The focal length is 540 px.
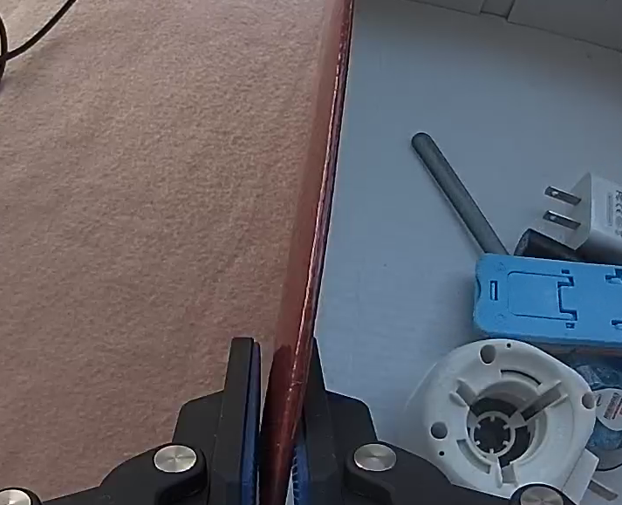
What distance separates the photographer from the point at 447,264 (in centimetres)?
21.4

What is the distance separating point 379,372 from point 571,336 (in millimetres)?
73

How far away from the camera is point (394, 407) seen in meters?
0.190

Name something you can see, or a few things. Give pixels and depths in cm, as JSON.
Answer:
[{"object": "tan cloth", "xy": [38, 246], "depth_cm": 20.1}]

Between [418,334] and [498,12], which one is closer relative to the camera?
[418,334]

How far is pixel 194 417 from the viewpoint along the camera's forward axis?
0.097m

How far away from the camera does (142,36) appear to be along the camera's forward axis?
0.250 metres

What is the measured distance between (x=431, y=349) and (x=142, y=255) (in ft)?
0.385

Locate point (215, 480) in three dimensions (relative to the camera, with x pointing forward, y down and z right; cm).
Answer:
(7.8, 3.6, -1.4)

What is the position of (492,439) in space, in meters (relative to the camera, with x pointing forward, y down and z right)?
(0.152, 0.058, 0.056)

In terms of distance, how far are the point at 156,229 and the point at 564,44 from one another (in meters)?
0.252

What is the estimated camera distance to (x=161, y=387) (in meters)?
0.185

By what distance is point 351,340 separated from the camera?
0.647 feet

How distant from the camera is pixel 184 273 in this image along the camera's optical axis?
0.664 feet

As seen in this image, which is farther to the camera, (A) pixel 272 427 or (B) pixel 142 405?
(B) pixel 142 405

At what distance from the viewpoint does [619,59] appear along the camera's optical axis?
0.278 meters

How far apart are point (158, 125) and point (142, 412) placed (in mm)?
125

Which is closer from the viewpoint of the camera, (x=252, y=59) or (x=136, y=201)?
(x=136, y=201)
